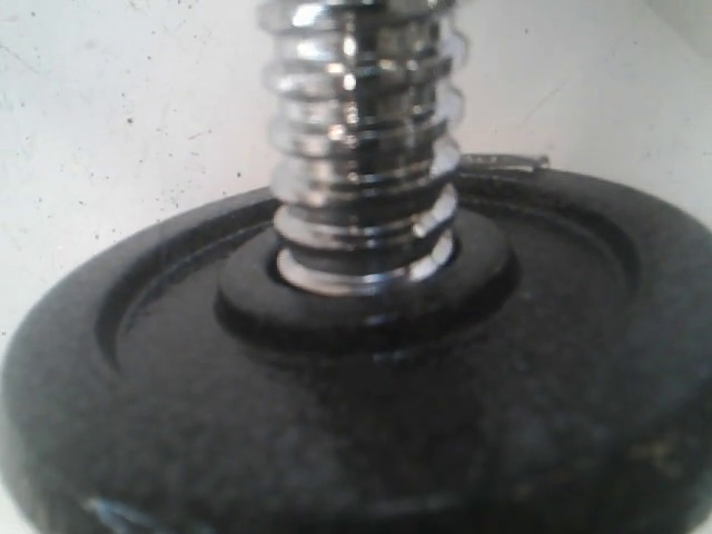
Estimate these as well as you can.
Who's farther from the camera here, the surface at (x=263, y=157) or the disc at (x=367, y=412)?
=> The surface at (x=263, y=157)
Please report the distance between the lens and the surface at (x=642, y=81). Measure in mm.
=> Approx. 148 millimeters
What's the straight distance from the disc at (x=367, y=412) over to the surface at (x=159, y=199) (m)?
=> Approx. 0.095 meters
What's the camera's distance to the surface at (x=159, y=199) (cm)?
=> Approx. 14.0 centimeters
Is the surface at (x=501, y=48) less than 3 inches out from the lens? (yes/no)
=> No
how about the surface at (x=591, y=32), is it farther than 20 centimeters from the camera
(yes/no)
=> No
